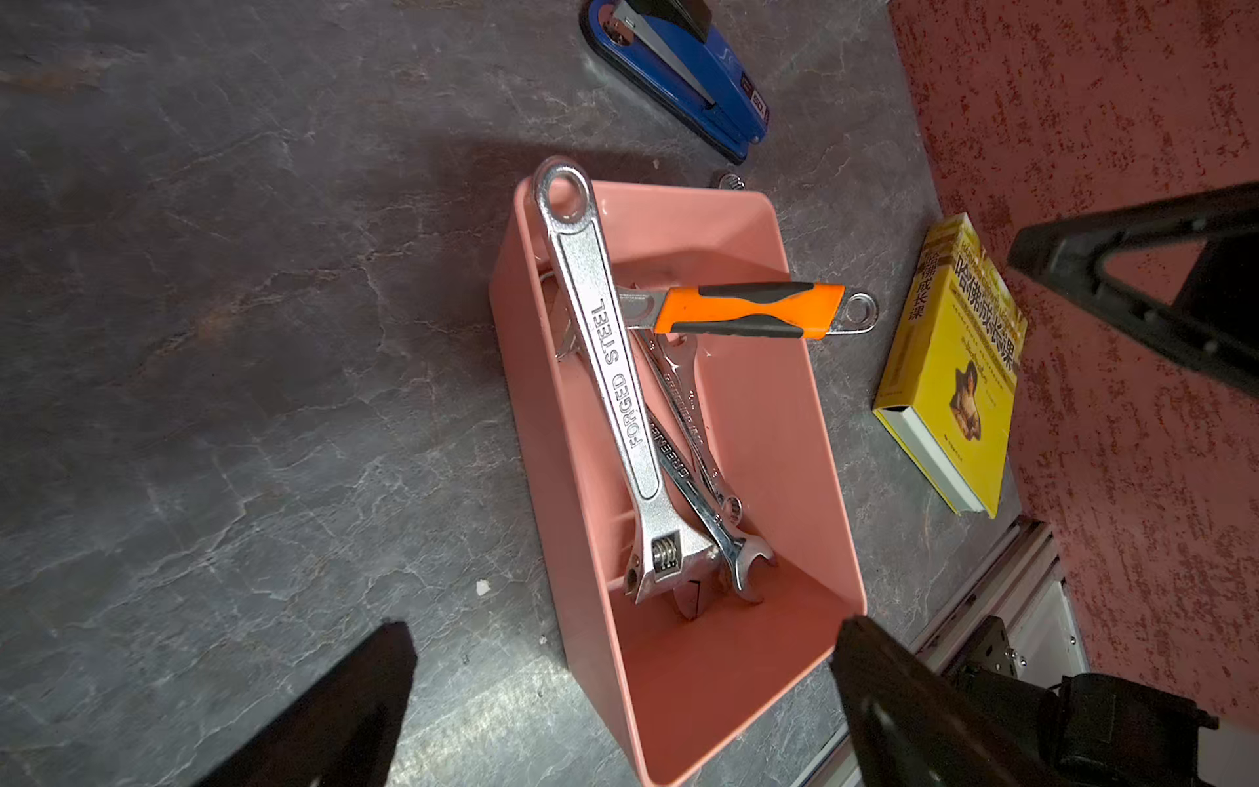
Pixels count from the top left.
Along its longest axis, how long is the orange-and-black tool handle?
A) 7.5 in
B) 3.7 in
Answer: B)
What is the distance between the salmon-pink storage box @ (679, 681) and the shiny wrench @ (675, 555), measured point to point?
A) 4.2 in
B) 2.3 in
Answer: B)
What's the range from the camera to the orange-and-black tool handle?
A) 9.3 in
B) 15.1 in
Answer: A)
